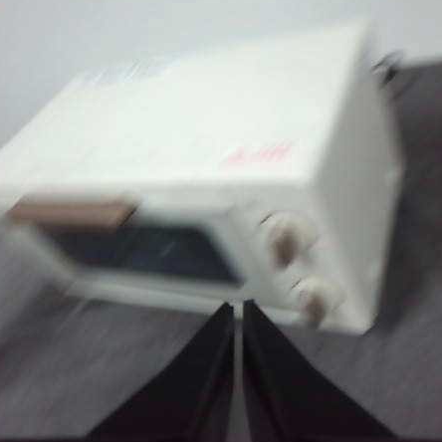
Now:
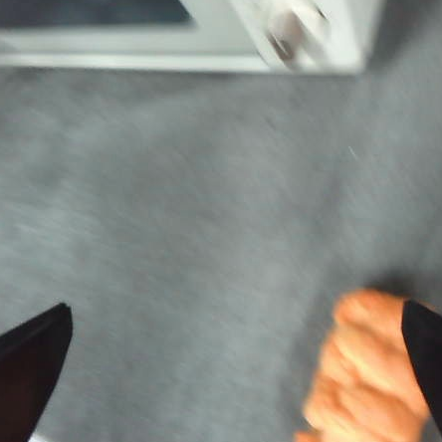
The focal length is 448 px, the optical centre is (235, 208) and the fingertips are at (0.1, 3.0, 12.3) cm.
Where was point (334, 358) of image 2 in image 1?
out of view
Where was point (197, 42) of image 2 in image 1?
[239, 294]
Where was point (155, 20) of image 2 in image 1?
[208, 276]
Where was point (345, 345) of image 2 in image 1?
out of view
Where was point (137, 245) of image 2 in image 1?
out of view
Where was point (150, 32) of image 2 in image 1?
[203, 282]
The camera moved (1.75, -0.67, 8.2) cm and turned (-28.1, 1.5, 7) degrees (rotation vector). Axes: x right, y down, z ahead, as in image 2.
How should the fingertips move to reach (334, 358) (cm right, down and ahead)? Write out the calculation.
Same point in image 1: out of view, so can't triangulate
Depth by eye: about 23.3 cm
Right of the camera = (x - centre x) * depth / focal length = (334 - 235) * 23.3 / 448 = 5.1 cm
Down from the camera = (y - centre y) * depth / focal length = (358 - 208) * 23.3 / 448 = 7.8 cm
Offset = (right, down, depth) - fingertips = (5.1, 7.8, 23.3) - (0.1, 3.0, 12.3) = (5.0, 4.8, 11.0) cm
Between the fingers? no
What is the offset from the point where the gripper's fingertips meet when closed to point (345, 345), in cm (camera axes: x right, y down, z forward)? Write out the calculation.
Same point in image 1: out of view, so can't triangulate
Depth by eye: about 22.7 cm
Right of the camera = (x - centre x) * depth / focal length = (345 - 235) * 22.7 / 448 = 5.6 cm
Down from the camera = (y - centre y) * depth / focal length = (345 - 208) * 22.7 / 448 = 6.9 cm
Offset = (right, down, depth) - fingertips = (5.6, 6.9, 22.7) - (0.1, 3.0, 12.3) = (5.5, 3.9, 10.4) cm
Between the fingers? no
